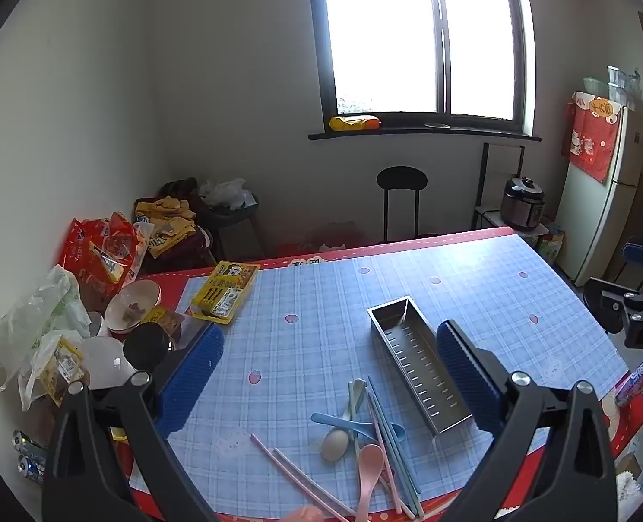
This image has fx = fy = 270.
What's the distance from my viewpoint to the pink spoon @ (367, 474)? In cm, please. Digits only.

28.8

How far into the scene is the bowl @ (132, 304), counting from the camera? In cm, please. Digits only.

61.7

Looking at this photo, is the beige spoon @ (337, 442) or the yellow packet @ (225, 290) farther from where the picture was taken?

yellow packet

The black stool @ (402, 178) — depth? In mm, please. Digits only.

1203

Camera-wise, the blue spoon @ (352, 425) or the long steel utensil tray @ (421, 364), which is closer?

blue spoon

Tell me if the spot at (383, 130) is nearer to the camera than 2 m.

Yep

